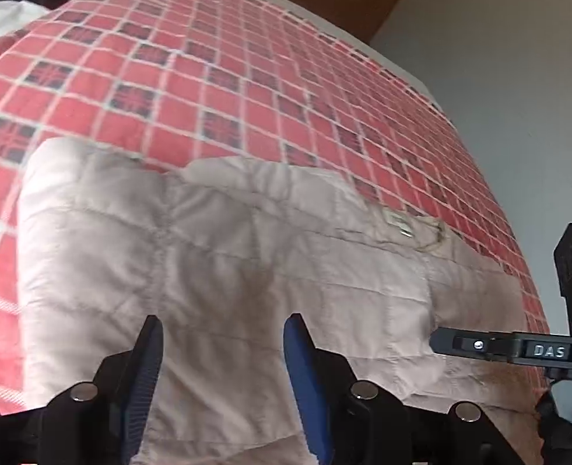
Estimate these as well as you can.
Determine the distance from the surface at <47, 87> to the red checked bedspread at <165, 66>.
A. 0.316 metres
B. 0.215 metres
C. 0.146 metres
C

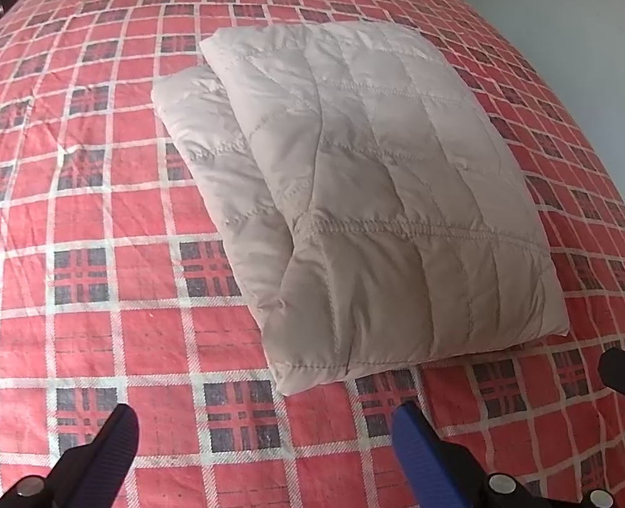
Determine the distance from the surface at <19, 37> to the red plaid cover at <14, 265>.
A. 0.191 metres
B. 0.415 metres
B

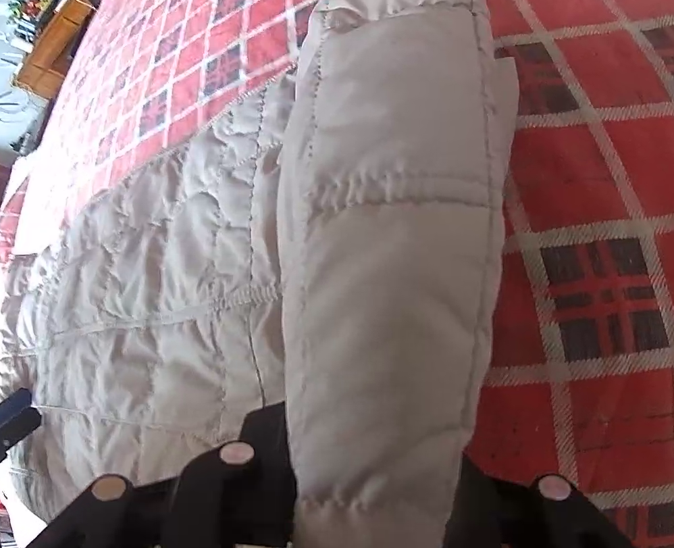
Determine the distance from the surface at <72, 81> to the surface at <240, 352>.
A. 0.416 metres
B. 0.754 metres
B

